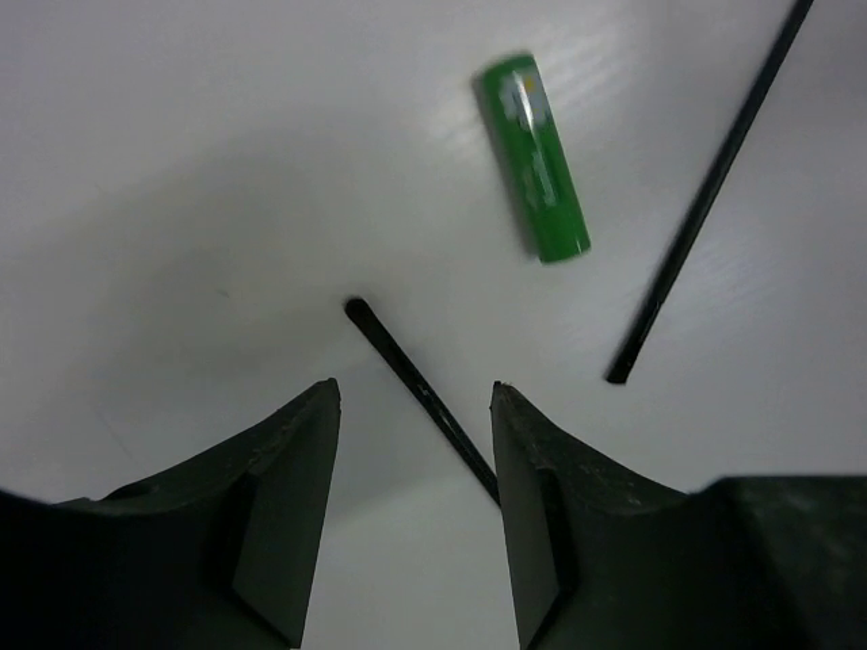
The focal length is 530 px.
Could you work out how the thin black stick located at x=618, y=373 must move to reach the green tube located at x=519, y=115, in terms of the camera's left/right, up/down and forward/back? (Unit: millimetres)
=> Left 47 mm, up 86 mm, back 47 mm
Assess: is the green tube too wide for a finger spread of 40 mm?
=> No
